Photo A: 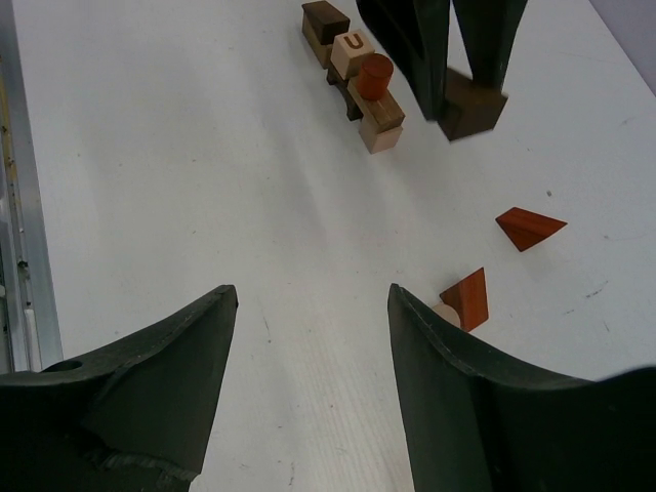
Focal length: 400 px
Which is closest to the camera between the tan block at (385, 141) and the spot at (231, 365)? spot at (231, 365)
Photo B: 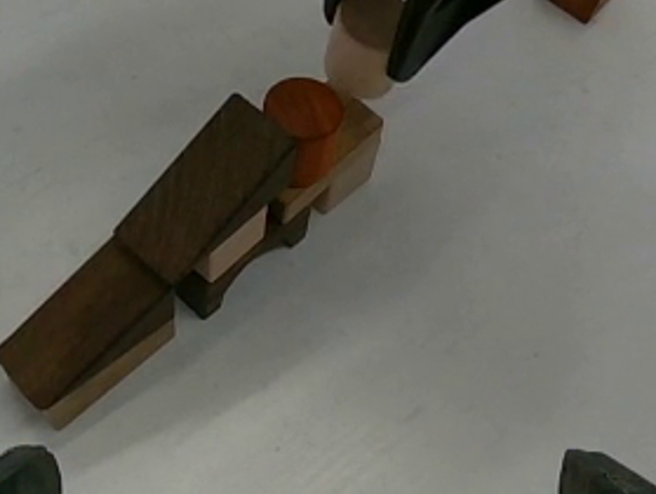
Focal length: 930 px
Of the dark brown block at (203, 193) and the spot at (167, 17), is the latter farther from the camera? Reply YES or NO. YES.
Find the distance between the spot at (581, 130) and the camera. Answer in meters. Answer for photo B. 0.45
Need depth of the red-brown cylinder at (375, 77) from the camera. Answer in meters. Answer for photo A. 0.35
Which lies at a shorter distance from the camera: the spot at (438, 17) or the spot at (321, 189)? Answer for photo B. spot at (438, 17)
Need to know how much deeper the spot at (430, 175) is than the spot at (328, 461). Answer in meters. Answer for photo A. 0.10
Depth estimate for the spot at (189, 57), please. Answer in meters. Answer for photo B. 0.44
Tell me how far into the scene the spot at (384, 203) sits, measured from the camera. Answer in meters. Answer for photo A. 0.39
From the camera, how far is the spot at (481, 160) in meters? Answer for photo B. 0.44
